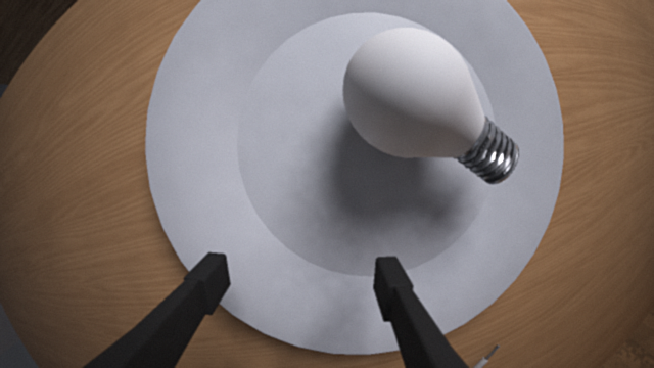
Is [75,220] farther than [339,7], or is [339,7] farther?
[75,220]

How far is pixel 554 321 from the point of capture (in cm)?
16.2

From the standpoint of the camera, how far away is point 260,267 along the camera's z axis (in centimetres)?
13.9

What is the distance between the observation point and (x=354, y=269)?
14.5 centimetres

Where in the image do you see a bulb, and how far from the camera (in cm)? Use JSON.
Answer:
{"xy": [423, 103], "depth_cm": 7.7}

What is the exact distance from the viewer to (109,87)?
0.131 meters

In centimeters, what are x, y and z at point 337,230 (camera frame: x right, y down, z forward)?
(0.6, 2.6, 14.1)

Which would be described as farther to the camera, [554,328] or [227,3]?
[554,328]

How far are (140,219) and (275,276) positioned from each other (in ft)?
0.345

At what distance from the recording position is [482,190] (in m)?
0.137

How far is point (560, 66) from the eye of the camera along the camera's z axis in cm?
12.5

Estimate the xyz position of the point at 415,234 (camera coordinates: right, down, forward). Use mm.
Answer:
(51, 29, 141)

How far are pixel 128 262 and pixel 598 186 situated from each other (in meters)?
0.408

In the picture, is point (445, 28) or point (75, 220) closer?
point (445, 28)

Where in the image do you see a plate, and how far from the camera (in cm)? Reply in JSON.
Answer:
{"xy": [329, 193], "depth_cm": 13.8}

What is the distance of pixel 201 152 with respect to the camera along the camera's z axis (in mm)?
129

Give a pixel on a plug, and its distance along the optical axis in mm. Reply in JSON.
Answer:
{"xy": [484, 358], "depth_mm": 161}

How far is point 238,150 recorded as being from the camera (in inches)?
5.28

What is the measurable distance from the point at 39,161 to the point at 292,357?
1.009 feet
